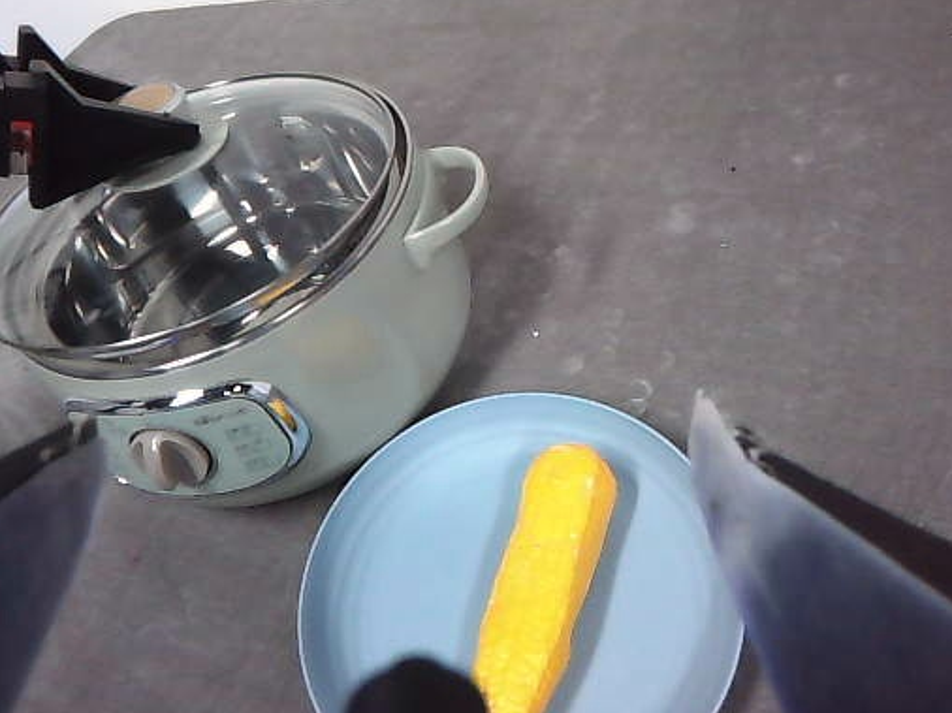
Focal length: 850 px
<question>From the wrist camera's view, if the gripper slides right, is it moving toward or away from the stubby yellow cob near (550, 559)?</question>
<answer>toward</answer>
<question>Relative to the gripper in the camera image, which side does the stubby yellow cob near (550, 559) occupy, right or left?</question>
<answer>right</answer>
